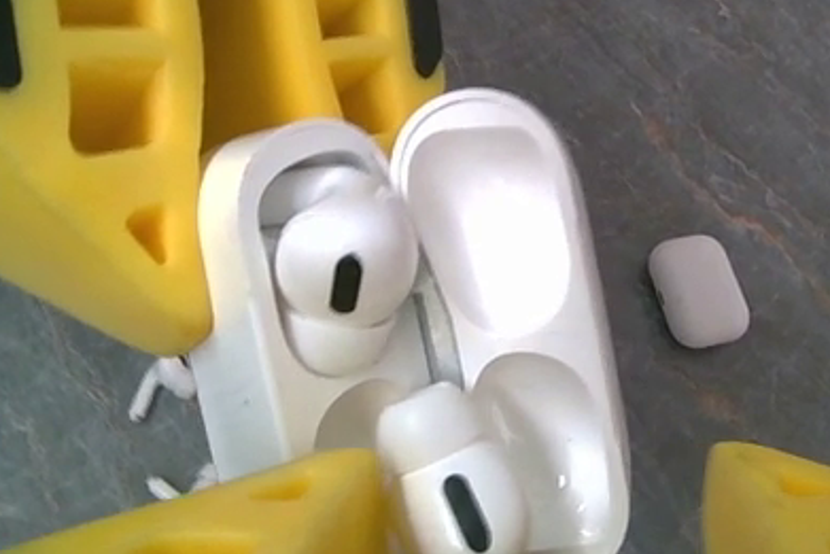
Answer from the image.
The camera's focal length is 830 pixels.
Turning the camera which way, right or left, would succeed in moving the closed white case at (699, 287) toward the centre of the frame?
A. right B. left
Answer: A. right
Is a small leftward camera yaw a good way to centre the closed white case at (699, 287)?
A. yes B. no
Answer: B. no
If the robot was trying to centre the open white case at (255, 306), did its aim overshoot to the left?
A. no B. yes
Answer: A. no
